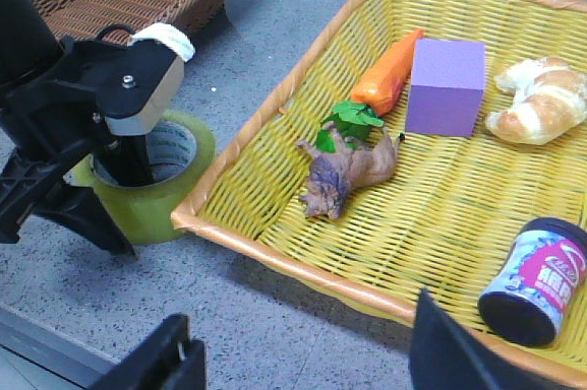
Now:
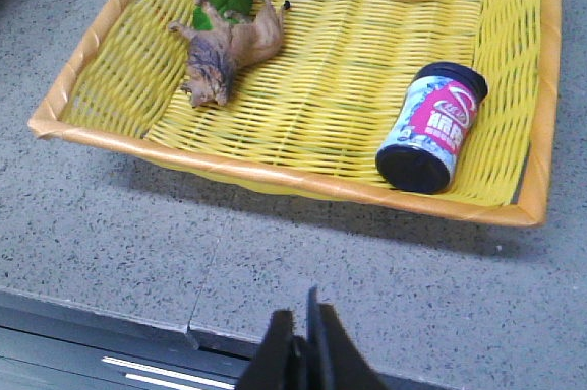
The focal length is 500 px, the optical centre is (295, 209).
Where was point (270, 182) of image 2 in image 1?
[377, 308]
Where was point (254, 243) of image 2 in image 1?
[345, 360]
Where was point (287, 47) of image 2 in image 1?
[397, 175]
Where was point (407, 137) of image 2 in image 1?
[516, 287]
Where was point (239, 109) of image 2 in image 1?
[346, 225]
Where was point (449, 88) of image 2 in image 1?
[561, 246]
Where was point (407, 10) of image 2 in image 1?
[516, 158]
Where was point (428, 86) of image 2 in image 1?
[540, 240]
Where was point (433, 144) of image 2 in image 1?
[543, 300]
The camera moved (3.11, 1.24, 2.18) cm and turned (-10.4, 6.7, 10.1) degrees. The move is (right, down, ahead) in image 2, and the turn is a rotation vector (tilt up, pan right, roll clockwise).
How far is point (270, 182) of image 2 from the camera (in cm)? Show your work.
Match in image 1: (377, 308)
Lens distortion: small
Corrected for the turn = (377, 308) rotated by (10.4, -6.7, -10.1) degrees = (325, 205)
Disparity in x = 325 - 270 = 55 px
Pixels from centre = 325 - 295 = 30 px
Depth = (focal length * move right - pixels from centre * move ahead) / disparity = (500 * 3.11 - 30 * 2.18) / 55 = (1555 - 65.4) / 55 = 1489.6 / 55 = 27.1 cm
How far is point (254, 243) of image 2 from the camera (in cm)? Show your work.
Match in image 1: (345, 360)
Lens distortion: small
Corrected for the turn = (345, 360) rotated by (10.4, -6.7, -10.1) degrees = (303, 259)
Disparity in x = 303 - 254 = 49 px
Pixels from centre = 303 - 295 = 8 px
Depth = (focal length * move right - pixels from centre * move ahead) / disparity = (500 * 3.11 - 8 * 2.18) / 49 = (1555 - 17.44) / 49 = 1537.56 / 49 = 31.4 cm
